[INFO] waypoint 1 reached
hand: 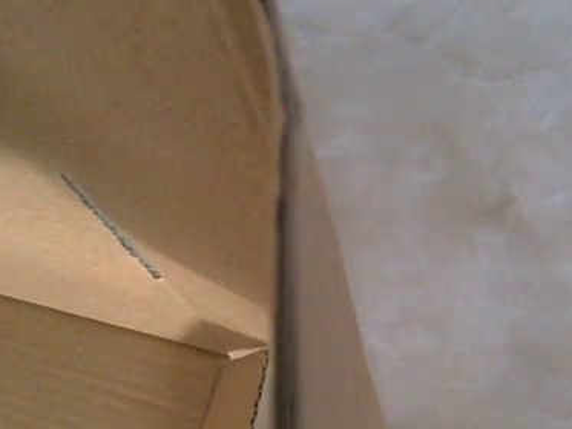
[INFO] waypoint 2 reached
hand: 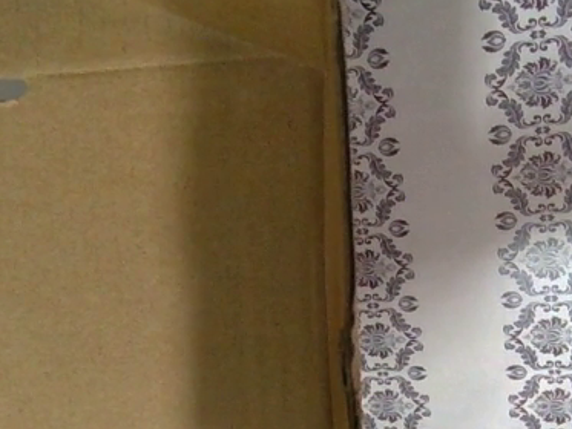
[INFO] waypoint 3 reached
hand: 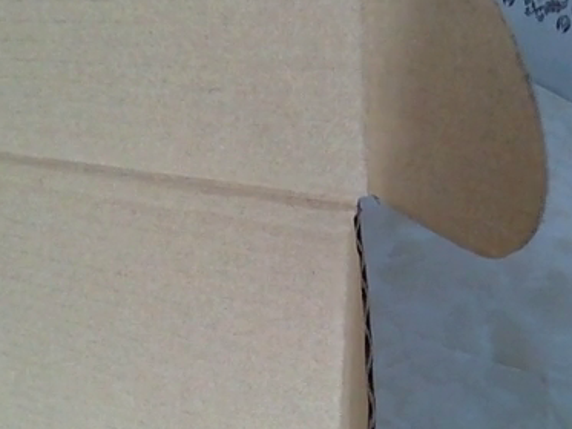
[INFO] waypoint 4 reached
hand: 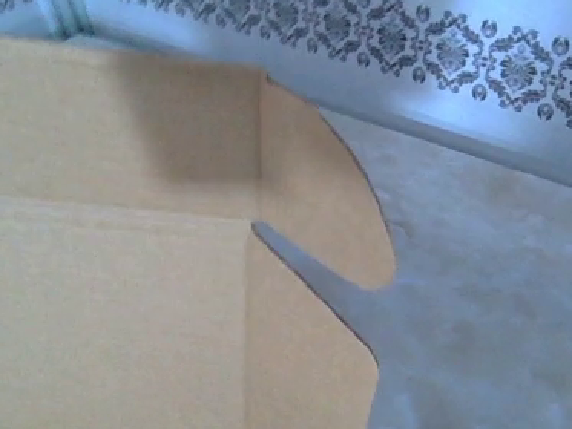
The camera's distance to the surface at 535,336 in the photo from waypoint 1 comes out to 16 cm.
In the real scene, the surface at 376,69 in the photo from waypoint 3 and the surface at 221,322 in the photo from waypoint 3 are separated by 6 cm, point to point.
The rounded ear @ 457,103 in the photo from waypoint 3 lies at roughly 9 cm from the camera.
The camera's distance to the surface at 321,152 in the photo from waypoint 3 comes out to 11 cm.
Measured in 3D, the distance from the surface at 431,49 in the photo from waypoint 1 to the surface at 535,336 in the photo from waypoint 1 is 11 cm.
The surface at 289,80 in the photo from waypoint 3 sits 11 cm from the camera.
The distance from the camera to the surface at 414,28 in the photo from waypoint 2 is 41 cm.
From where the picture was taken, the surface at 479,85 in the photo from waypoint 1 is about 20 cm away.
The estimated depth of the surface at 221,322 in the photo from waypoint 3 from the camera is 13 cm.
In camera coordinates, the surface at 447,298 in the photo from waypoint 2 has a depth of 44 cm.
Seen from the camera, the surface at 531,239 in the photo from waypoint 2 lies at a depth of 41 cm.
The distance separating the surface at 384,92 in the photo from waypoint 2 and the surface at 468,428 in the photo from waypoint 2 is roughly 27 cm.
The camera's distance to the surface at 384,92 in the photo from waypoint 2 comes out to 42 cm.
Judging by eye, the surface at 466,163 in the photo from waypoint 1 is 19 cm from the camera.
